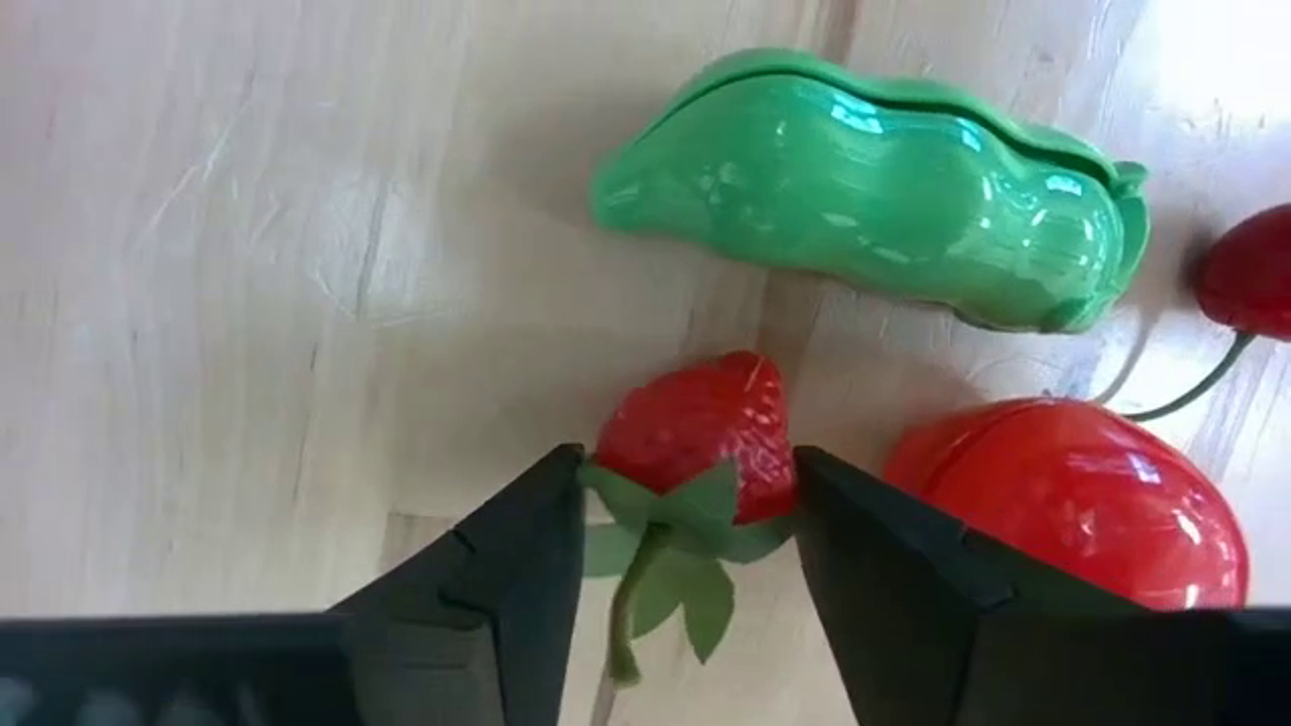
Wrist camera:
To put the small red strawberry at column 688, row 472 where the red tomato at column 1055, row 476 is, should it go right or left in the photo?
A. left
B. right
B

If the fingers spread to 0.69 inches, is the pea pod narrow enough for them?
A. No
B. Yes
A

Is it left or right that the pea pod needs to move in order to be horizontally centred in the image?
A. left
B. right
A

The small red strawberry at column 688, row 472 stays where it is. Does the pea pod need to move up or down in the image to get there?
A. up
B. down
B

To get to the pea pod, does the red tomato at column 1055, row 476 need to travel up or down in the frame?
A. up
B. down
A

